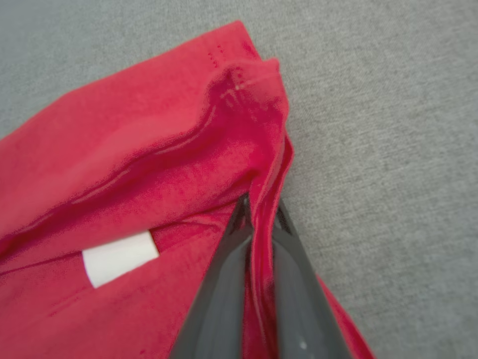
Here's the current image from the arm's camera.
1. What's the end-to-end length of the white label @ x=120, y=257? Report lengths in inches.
1.1in.
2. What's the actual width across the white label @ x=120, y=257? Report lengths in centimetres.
1.3cm.
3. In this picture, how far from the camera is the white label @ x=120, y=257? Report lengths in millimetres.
92mm.
